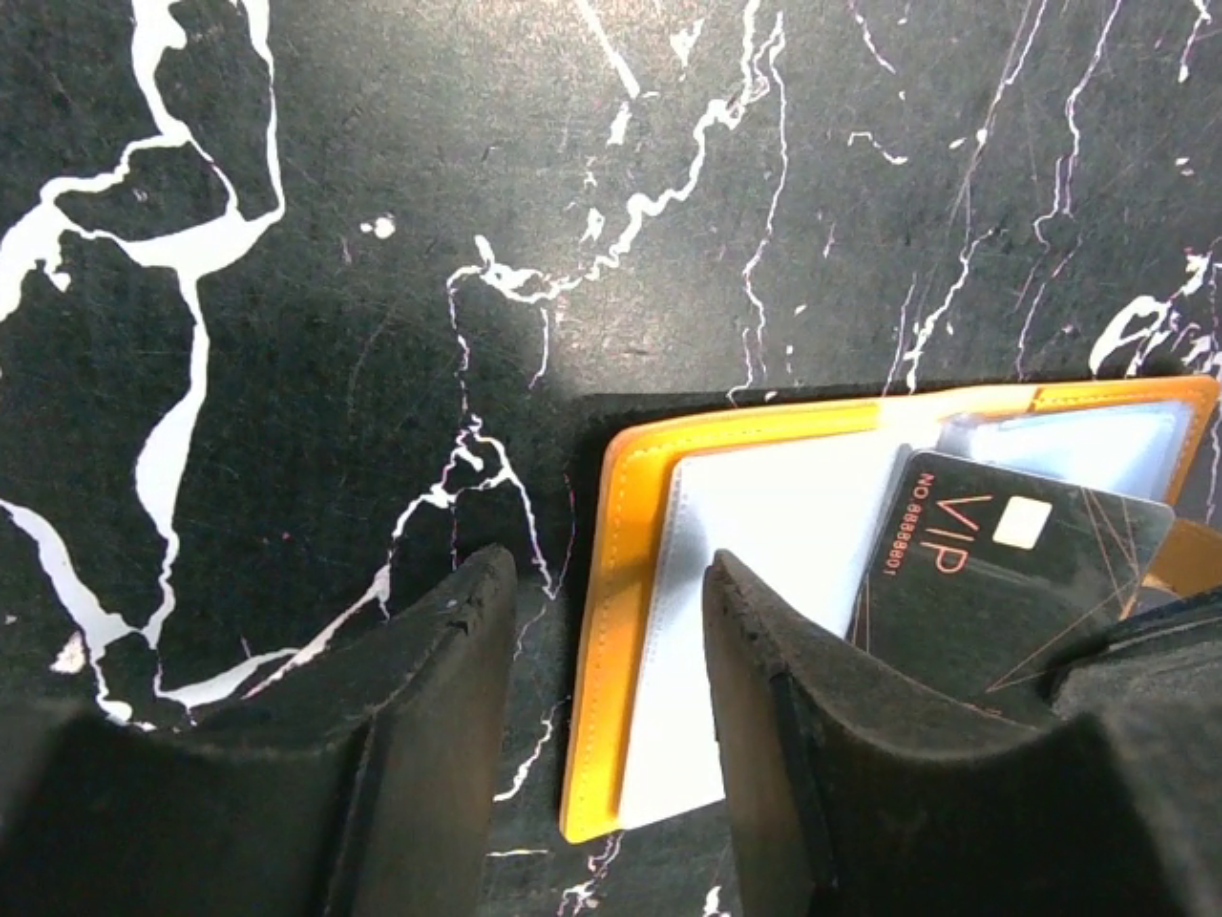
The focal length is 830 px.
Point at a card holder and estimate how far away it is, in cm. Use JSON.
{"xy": [707, 488], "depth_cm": 15.4}
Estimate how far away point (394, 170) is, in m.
0.114
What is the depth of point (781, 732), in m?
0.075
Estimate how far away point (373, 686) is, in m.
0.083
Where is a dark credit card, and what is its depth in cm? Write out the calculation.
Position in the image: (1011, 553)
Edges: (880, 538), (1113, 621)
Apparent size = √((1113 − 880)² + (621 − 538)²) = 247 px
Actual size ≈ 5.1 cm
Depth = focal length × actual size / apparent size = 830 × 5.1 / 247 = 17.1 cm
